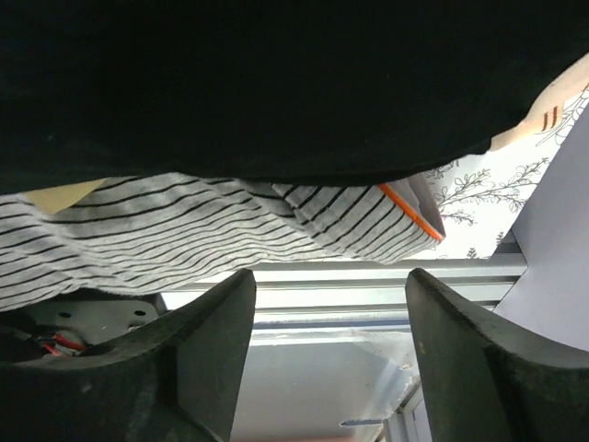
Q: Compute the depth of the light grey pinstriped cloth underwear at (168, 230) in camera coordinates.
A: That's 6.2 inches.
Q: Which lies at the greater depth: the spot at pixel (186, 188) or the spot at pixel (579, 233)?
A: The more distant is the spot at pixel (579, 233).
Q: Between the spot at pixel (120, 285) and the spot at pixel (398, 159), which is at greater depth?
A: The spot at pixel (120, 285) is the farther one.
Q: What is the distance between the camera and the spot at pixel (269, 48)?
A: Roughly 3.3 inches from the viewpoint.
Q: Could you work out the distance between the light grey pinstriped cloth underwear at (168, 230) and the spot at pixel (579, 233)?
A: roughly 7.5 inches
